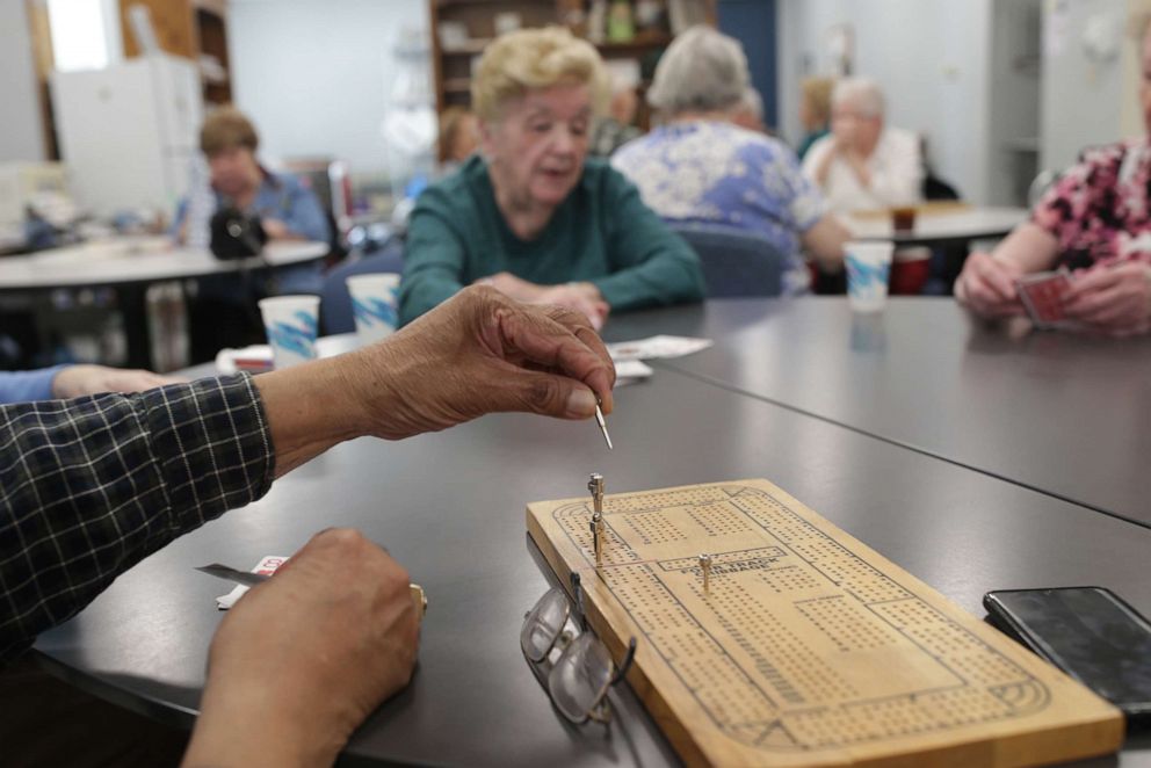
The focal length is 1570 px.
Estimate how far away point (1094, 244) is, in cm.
272.1
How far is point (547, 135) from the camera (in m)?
2.713
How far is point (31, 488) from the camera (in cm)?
134.3
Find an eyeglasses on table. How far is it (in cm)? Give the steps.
Position in the image: (571, 656)
Endpoints: (543, 596), (602, 722)
Size in pixels = √((602 − 543)² + (722 − 596)²) = 139 px
True size ≈ 10.9 cm
Depth = focal length × true size / size in pixels = 1570 × 10.9 / 139 = 123.1 cm
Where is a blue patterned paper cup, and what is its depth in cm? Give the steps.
Position in the image: (291, 327)
Endpoints: (289, 296), (294, 364)
Size in pixels = √((294 − 289)² + (364 − 296)²) = 68 px
True size ≈ 9.1 cm
Depth = focal length × true size / size in pixels = 1570 × 9.1 / 68 = 210.1 cm
